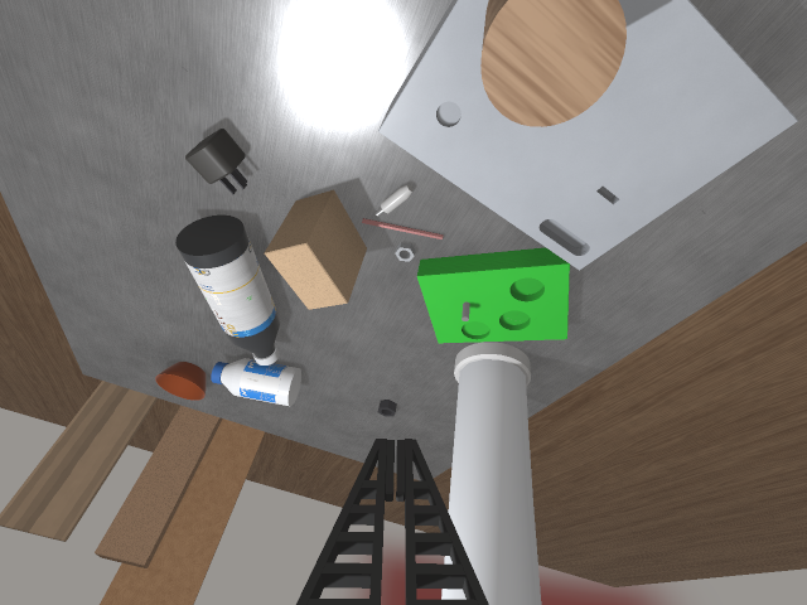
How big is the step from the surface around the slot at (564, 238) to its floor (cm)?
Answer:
1.1 centimetres
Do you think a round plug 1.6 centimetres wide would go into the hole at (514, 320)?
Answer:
Yes
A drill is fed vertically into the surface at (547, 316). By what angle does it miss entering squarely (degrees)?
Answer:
0 degrees
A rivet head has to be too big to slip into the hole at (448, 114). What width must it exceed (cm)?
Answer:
1.5 centimetres
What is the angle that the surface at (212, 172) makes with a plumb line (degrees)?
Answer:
89 degrees
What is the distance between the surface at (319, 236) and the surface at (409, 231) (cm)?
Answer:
8.5 centimetres
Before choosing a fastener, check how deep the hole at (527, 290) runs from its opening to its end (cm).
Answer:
0.9 centimetres
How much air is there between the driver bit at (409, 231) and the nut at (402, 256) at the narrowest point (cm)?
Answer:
1.3 centimetres
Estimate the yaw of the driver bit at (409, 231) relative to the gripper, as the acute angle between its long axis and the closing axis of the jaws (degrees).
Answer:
6 degrees
